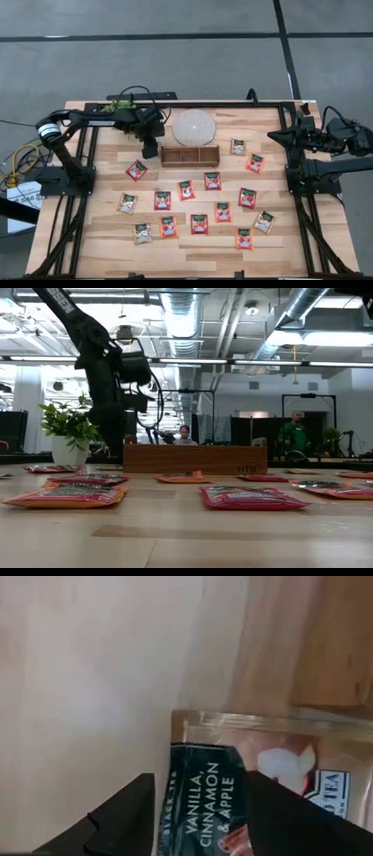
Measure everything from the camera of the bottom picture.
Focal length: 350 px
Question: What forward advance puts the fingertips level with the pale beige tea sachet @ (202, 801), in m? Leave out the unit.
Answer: 0.011

